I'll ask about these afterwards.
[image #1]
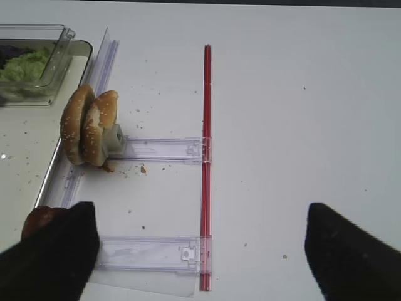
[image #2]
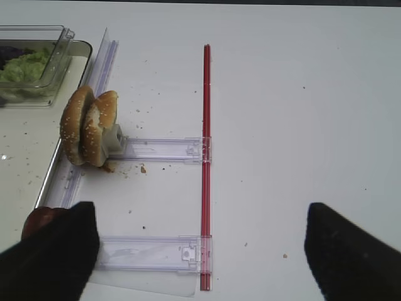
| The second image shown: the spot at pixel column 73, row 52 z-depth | 51.4 cm |
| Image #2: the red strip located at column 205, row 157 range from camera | 40.4 cm |
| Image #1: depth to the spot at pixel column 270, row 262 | 32.7 cm |
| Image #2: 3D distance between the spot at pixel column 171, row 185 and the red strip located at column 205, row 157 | 5.8 cm |
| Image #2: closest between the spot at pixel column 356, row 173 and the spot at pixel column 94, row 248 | The spot at pixel column 94, row 248 |
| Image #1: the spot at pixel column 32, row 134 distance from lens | 42.1 cm |
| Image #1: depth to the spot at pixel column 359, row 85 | 49.1 cm |
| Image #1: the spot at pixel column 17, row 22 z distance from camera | 57.5 cm |
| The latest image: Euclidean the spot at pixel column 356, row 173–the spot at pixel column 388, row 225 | 7.1 cm |
